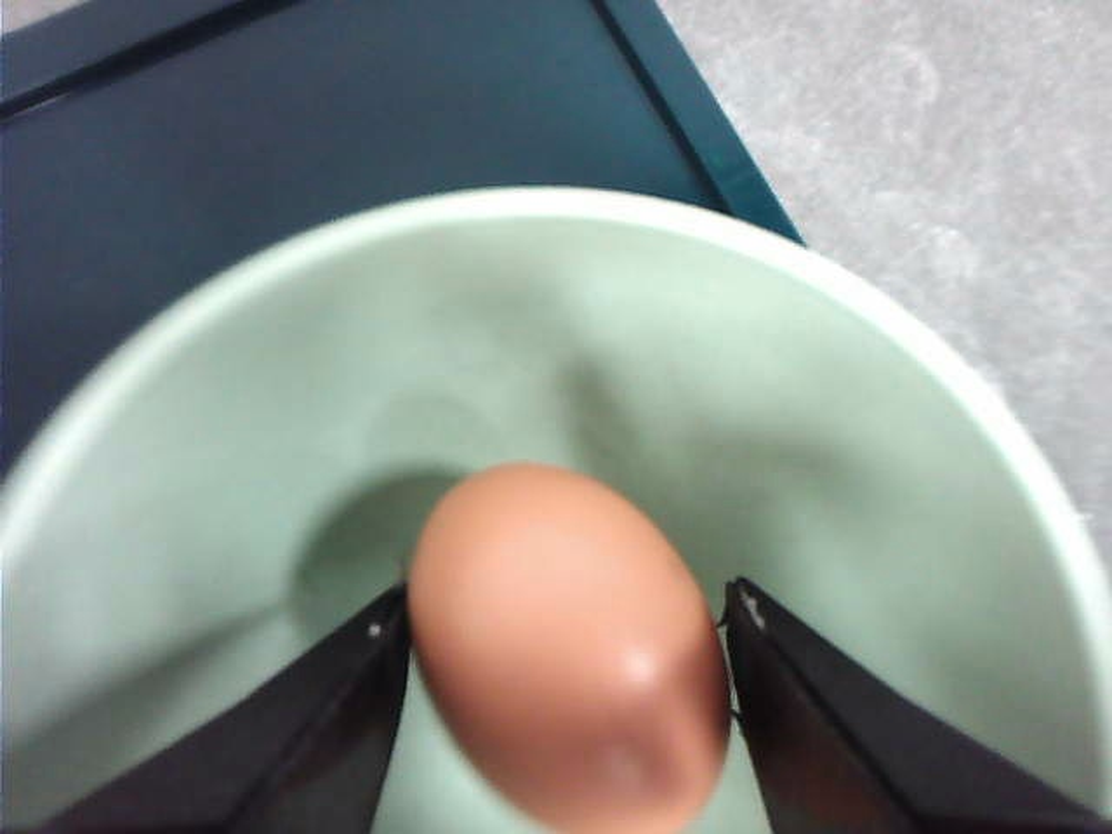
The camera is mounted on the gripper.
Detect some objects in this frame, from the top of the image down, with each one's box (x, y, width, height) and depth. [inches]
1. dark blue tray: [0, 0, 796, 469], 5.8 in
2. light green bowl: [0, 188, 1112, 646], 4.4 in

